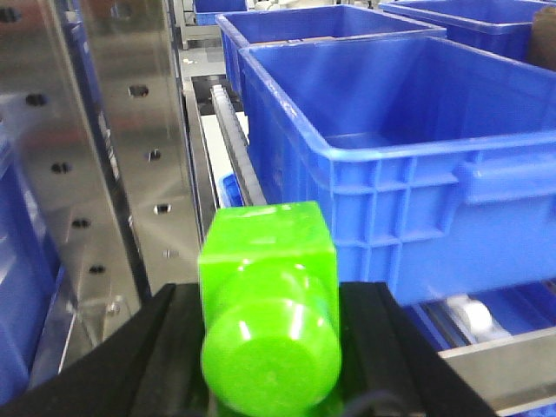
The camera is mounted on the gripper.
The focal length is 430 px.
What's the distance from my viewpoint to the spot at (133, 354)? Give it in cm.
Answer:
About 8.2 cm
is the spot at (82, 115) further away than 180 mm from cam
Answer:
Yes
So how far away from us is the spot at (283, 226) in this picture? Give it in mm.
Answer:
About 108 mm
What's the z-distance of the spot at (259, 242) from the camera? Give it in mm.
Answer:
About 99 mm
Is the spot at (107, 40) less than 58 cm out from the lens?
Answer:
Yes
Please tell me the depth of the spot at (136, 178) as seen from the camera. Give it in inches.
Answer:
About 12.3 in
